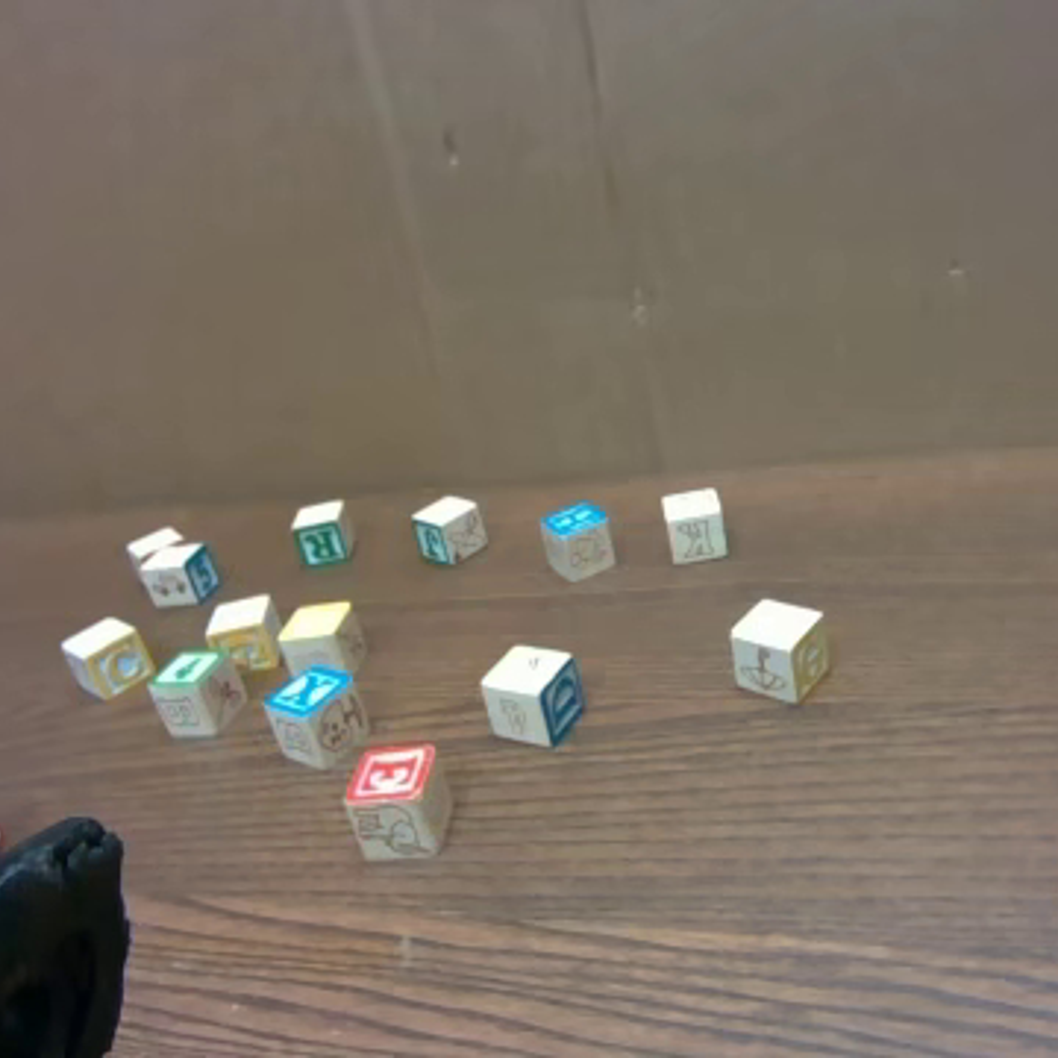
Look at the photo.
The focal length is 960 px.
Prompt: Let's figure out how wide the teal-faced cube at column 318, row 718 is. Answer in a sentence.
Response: I'd say 3.8 cm.

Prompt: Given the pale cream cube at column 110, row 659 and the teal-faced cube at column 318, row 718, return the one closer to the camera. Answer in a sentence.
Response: Pretty sure it's the teal-faced cube.

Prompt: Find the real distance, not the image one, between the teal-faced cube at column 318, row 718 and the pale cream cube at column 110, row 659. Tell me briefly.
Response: Estimated: 17.0 cm.

